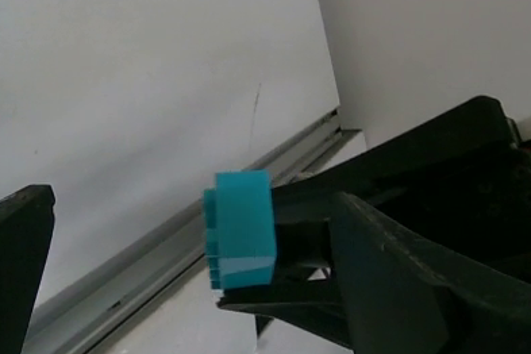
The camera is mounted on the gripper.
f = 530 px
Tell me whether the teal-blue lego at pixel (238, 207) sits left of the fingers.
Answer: no
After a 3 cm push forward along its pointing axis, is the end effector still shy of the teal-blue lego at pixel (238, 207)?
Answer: no
